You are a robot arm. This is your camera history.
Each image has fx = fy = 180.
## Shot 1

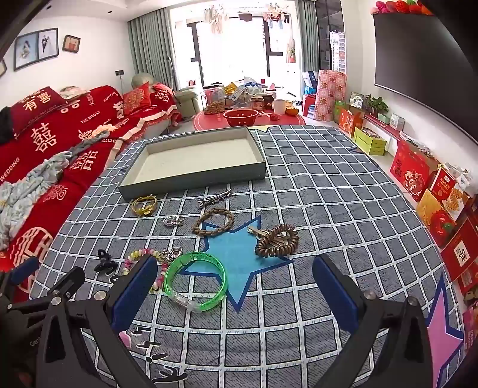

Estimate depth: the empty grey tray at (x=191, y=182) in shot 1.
32.3 centimeters
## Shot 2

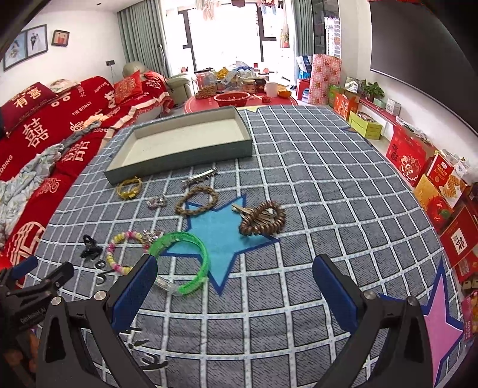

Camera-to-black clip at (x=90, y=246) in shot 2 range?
19.6 centimeters
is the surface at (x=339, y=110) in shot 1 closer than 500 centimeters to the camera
yes
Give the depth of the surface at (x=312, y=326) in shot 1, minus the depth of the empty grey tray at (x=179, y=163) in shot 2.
-15.6 centimeters
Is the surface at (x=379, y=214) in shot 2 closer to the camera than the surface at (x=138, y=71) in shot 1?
yes
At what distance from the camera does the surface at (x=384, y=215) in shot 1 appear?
23.9 centimeters
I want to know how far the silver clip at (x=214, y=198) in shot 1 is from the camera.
29.9 centimeters
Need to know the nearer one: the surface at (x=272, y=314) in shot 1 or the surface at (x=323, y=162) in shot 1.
the surface at (x=272, y=314) in shot 1
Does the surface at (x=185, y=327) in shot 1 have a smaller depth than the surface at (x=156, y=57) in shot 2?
yes
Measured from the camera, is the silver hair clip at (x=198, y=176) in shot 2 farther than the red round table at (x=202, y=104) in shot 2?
no
